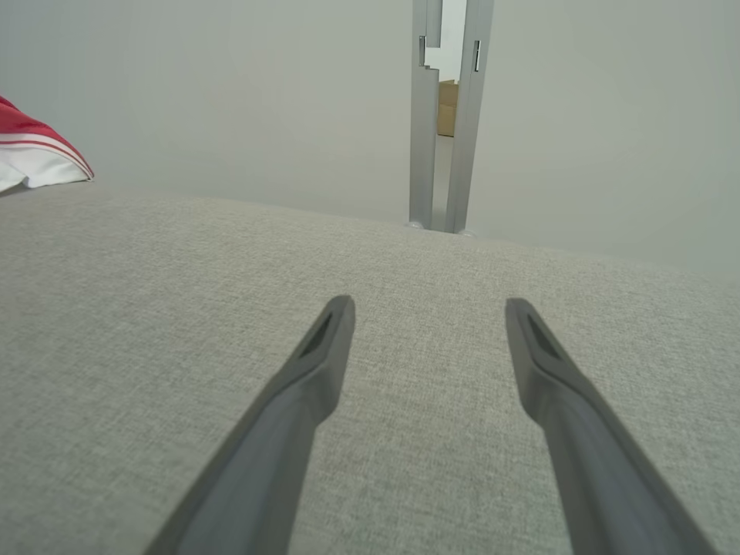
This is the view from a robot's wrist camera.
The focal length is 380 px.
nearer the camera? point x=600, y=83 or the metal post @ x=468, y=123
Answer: Point x=600, y=83 sits closer.
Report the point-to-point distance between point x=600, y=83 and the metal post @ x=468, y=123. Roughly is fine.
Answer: Around 17 centimetres.
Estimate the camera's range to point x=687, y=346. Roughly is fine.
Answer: Somewhere near 17 centimetres.
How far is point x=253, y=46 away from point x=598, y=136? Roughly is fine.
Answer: The distance is about 52 centimetres.
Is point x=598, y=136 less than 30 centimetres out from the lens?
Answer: no
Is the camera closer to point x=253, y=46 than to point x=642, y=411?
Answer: no
